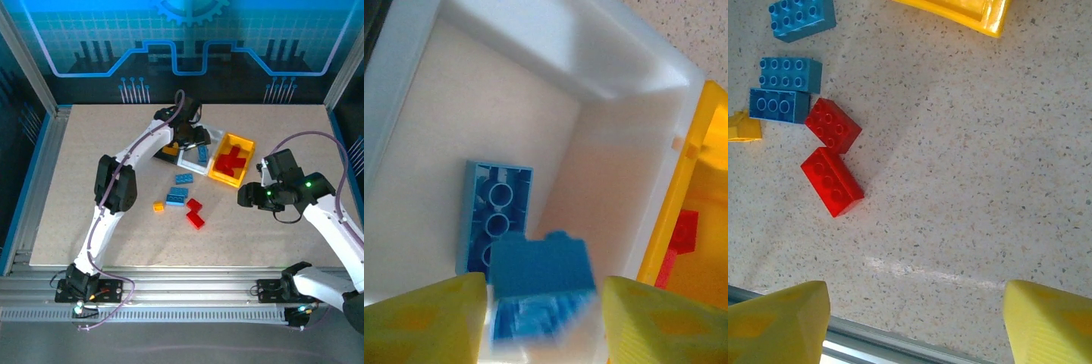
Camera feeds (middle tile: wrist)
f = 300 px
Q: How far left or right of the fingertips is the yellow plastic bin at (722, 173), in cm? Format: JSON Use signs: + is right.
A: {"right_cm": 13.2}
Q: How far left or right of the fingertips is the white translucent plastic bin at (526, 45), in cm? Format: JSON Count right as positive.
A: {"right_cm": -1.1}
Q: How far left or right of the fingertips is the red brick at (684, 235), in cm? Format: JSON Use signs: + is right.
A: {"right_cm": 10.6}
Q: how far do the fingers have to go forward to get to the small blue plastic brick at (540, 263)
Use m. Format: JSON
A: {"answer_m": 0.006}
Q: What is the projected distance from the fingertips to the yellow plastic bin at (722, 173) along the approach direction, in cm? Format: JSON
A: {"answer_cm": 13.2}
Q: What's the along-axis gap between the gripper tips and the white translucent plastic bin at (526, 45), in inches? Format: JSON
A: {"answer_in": 4.1}
